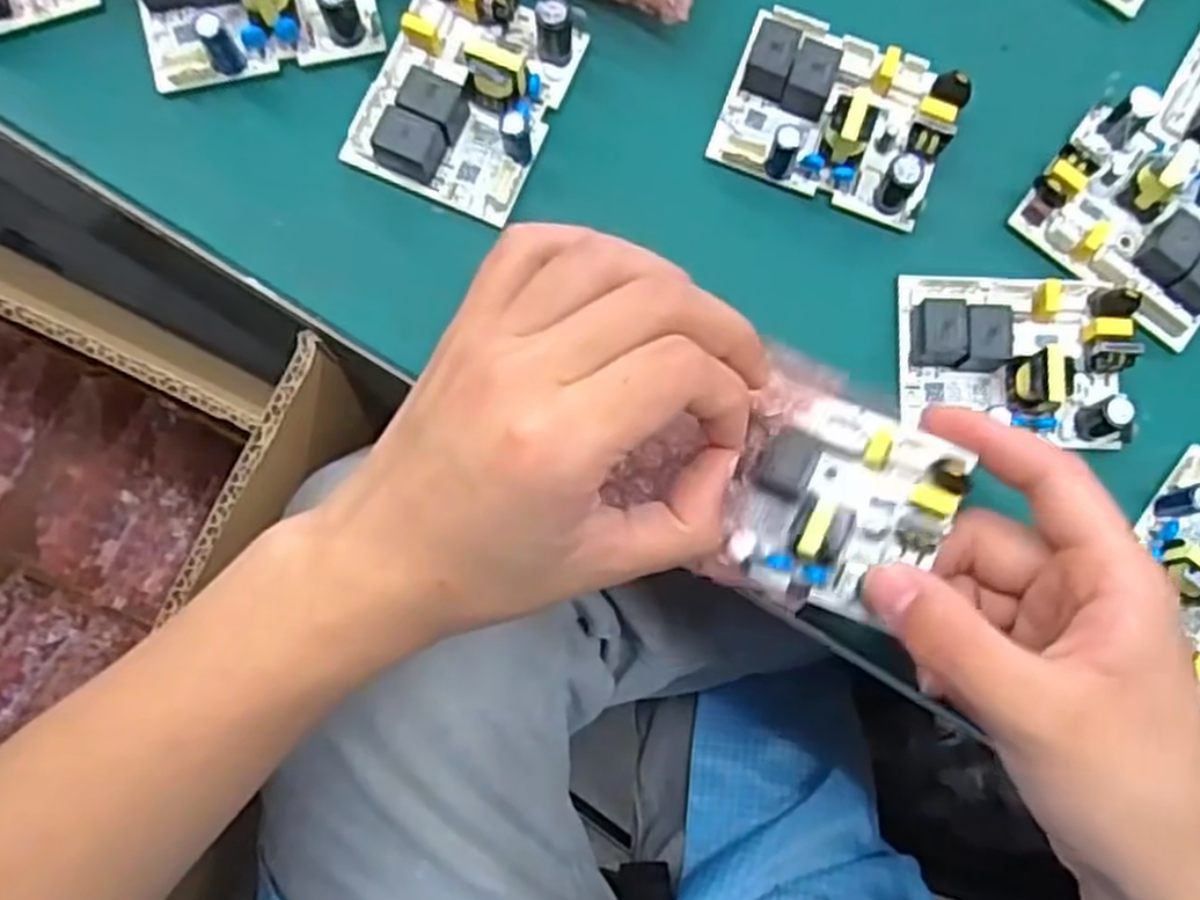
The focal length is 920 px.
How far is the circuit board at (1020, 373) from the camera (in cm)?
32.6
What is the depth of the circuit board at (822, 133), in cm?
33.3
